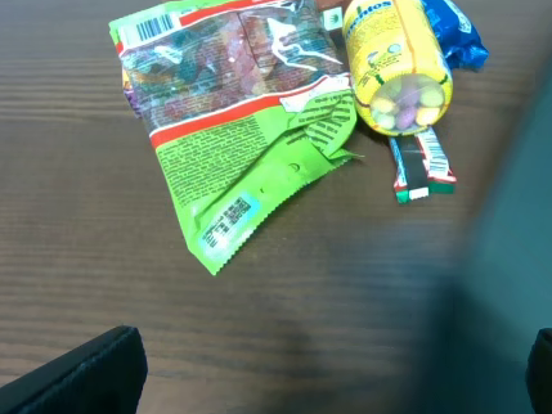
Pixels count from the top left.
[INFO] farther-by point (x=3, y=160) vs point (x=467, y=350): 0.116 m
[INFO] farther-by point (x=80, y=32) vs point (x=46, y=256): 0.142 m
[INFO] line length point (x=80, y=32) to point (x=3, y=160): 0.155 m
[INFO] point (x=412, y=253) depth from viewpoint: 0.228 m
[INFO] viewer distance to point (x=180, y=301): 0.230 m
[INFO] point (x=349, y=36) distance to camera: 0.253 m
